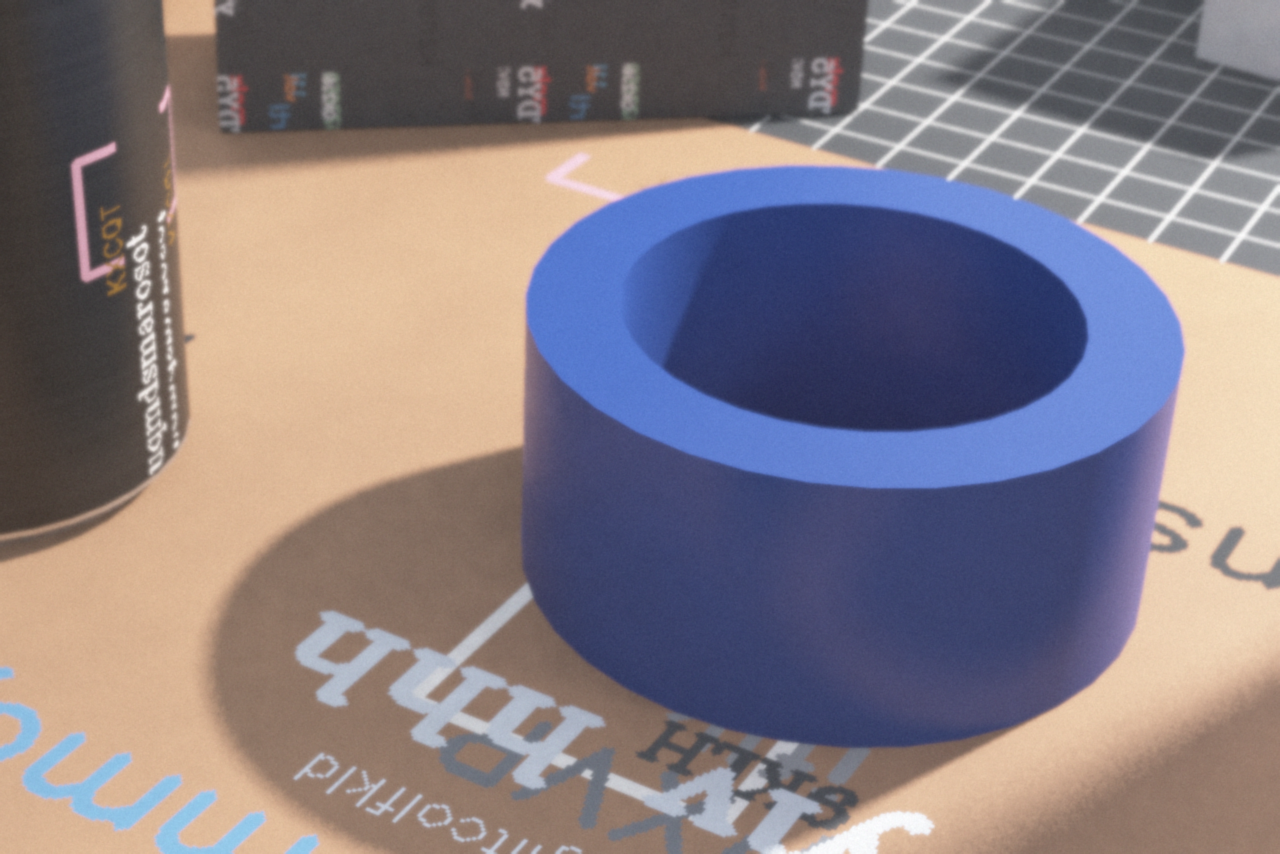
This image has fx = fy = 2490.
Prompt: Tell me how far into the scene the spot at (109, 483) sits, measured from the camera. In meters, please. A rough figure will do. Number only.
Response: 0.42

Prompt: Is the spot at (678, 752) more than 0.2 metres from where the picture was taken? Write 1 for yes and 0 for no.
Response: 1

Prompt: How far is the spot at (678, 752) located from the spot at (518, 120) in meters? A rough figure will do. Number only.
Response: 0.23

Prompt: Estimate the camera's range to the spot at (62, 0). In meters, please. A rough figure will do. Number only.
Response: 0.38

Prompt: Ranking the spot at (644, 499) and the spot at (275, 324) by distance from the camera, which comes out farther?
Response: spot at (275, 324)

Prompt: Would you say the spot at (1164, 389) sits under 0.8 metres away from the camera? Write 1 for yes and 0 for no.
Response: 1

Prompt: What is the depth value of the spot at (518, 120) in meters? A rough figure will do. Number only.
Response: 0.57

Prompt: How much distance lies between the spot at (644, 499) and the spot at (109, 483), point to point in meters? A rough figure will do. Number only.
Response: 0.10

